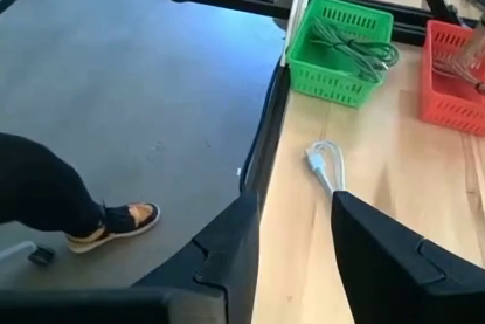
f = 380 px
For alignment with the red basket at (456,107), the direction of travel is right.
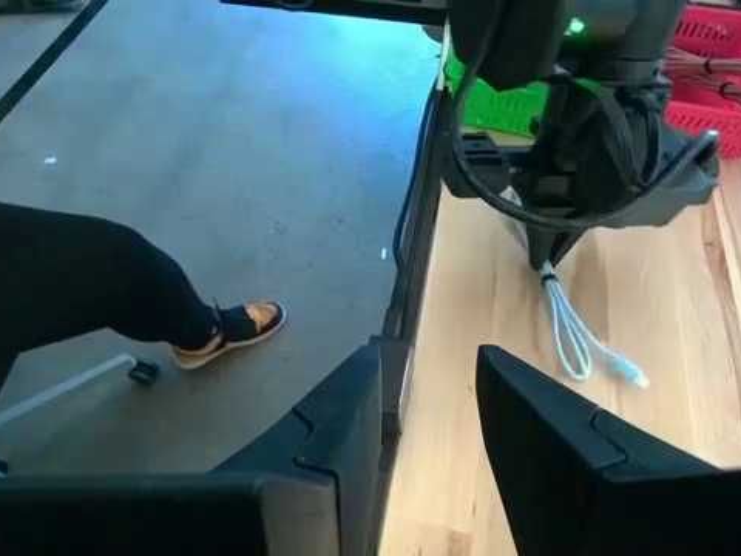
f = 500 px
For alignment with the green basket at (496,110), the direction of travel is right.
